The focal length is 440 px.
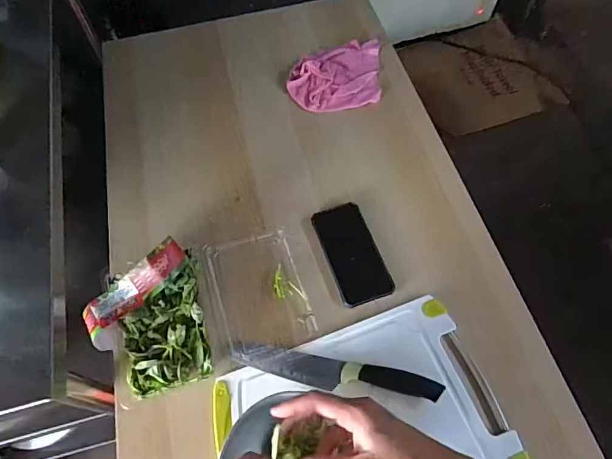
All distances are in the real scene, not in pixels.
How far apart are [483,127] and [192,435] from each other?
1817mm

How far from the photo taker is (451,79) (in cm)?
201.1

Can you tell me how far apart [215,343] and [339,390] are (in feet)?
0.602

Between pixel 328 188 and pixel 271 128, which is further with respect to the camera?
pixel 271 128

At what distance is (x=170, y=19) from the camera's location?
1367 mm

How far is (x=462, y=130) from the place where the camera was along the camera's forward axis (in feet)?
6.660

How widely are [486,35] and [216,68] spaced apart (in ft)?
4.705

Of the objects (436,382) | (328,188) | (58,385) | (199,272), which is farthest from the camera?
(328,188)

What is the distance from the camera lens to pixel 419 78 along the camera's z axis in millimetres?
2072

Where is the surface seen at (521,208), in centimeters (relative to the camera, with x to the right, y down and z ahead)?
(92.2, -9.2, 192.3)

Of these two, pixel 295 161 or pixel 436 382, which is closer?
pixel 436 382

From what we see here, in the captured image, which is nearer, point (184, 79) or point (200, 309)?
point (200, 309)

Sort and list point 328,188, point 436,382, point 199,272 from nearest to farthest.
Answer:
point 436,382
point 199,272
point 328,188

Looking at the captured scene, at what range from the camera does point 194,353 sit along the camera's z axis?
609 mm

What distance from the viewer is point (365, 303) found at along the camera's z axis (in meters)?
0.665

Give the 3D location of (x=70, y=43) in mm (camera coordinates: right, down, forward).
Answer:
(-553, -437, 1002)

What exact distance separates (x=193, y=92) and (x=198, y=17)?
658mm

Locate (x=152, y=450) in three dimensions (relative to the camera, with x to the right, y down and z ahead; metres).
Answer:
(-0.199, 0.286, 0.574)

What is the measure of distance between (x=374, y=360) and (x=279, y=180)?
13.48 inches

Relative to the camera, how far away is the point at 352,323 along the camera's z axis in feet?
2.130

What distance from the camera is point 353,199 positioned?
74.1 cm

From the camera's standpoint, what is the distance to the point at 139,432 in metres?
0.579

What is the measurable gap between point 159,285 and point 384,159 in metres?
0.428
